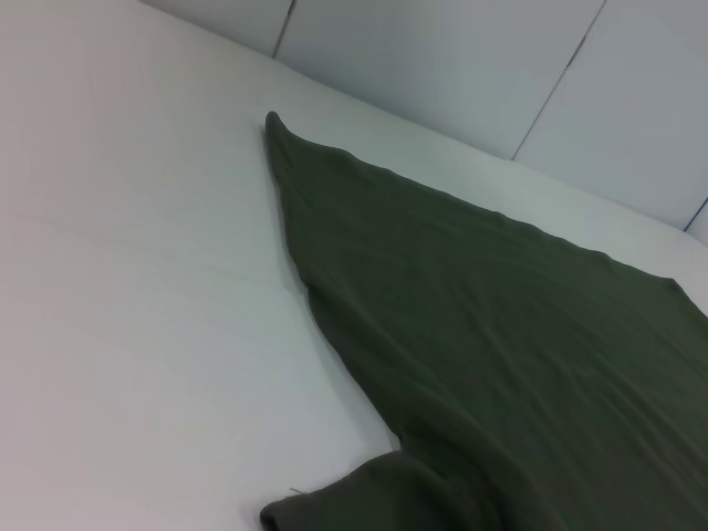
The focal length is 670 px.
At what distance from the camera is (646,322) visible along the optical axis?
614mm

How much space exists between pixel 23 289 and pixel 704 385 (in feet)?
1.63

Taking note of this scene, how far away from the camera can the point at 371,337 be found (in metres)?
0.36

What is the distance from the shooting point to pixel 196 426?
25.5 cm

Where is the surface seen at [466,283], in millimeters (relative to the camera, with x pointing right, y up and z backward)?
(89, -10, -502)

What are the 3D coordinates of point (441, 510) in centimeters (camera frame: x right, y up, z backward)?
(3.8, -9.7, -27.4)

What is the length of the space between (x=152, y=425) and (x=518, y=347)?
0.893 ft

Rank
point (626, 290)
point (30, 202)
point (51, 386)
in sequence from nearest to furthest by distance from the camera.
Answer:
point (51, 386) < point (30, 202) < point (626, 290)

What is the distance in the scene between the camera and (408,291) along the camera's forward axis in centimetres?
44.5

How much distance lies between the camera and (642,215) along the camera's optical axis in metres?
1.10

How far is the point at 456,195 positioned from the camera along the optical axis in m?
0.70

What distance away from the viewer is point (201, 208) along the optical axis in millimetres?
421

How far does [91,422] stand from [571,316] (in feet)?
1.33

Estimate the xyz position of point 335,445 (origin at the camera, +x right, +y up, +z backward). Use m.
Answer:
(-0.005, -0.074, -0.283)

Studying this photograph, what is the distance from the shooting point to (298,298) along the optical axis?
373 mm

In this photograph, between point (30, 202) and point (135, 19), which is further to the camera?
point (135, 19)

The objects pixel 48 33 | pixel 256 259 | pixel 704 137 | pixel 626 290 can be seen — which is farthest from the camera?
pixel 704 137

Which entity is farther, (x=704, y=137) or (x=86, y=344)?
(x=704, y=137)

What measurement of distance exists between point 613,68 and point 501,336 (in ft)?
2.22

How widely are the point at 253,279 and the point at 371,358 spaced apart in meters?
0.08

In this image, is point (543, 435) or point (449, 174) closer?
point (543, 435)

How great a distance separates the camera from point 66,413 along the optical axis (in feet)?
0.77

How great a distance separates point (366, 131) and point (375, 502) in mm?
574
